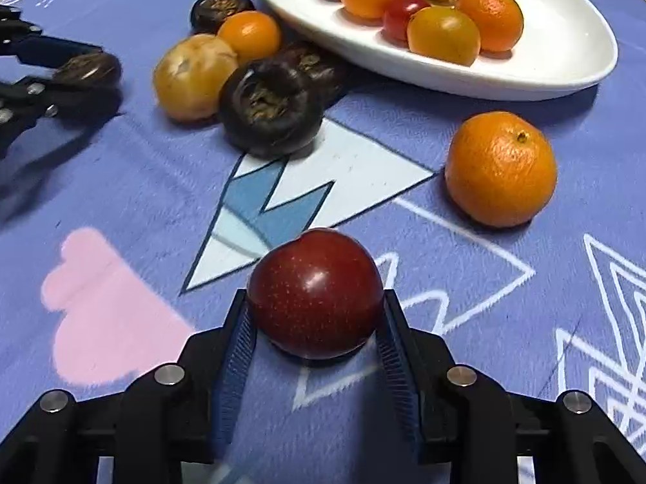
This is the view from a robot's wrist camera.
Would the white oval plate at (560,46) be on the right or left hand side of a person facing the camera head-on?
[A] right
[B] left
B

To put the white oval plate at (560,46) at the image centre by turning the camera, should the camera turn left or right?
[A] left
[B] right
B

